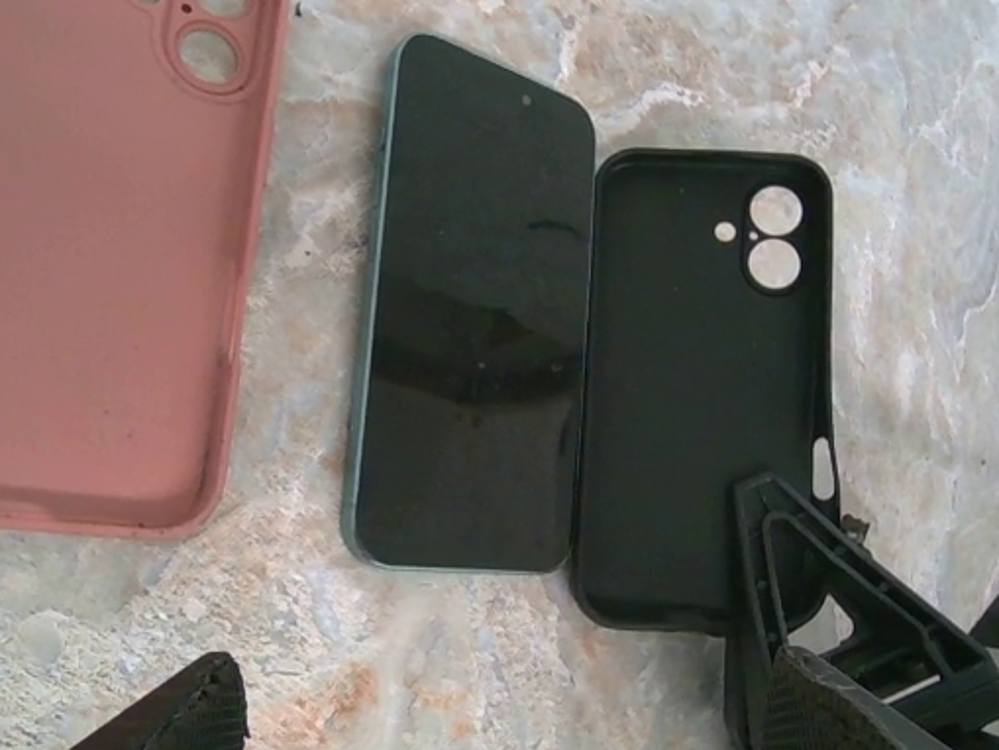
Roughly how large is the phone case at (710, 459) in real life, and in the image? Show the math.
True size ≈ 15.1 cm
Edge pixels: (699, 630), (730, 154)
Size in pixels = √((730 - 699)² + (630 - 154)²) = 477 px
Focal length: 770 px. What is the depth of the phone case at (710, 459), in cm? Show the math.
Distance from the camera = focal length × true size / size in pixels = 770 × 15.1 / 477 = 24.4 cm
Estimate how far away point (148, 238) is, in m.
0.175
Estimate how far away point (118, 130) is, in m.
0.175
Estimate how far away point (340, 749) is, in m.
0.190
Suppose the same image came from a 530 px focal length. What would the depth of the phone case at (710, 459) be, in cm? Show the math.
Distance from the camera = focal length × true size / size in pixels = 530 × 15.1 / 477 = 16.8 cm
